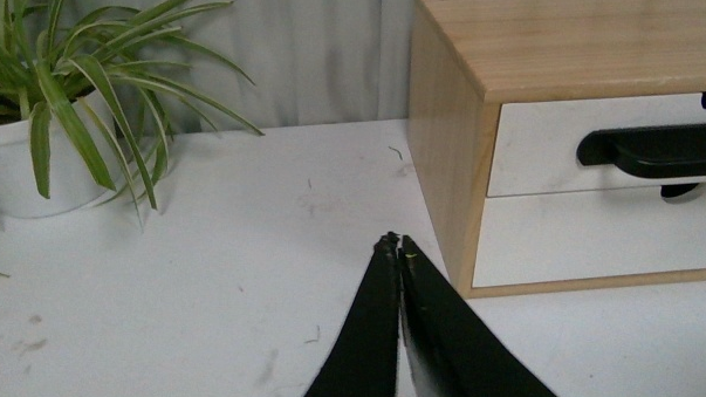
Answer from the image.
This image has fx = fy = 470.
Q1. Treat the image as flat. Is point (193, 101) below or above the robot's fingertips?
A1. above

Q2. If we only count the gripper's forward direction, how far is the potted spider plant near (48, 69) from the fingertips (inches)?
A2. 13.0 in

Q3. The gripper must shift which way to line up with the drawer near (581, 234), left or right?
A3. right

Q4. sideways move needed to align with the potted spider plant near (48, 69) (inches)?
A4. left 11.1 in

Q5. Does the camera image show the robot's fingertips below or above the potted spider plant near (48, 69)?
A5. below

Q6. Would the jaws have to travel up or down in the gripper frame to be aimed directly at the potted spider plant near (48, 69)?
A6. down

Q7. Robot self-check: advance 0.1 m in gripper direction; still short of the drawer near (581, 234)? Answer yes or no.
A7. yes

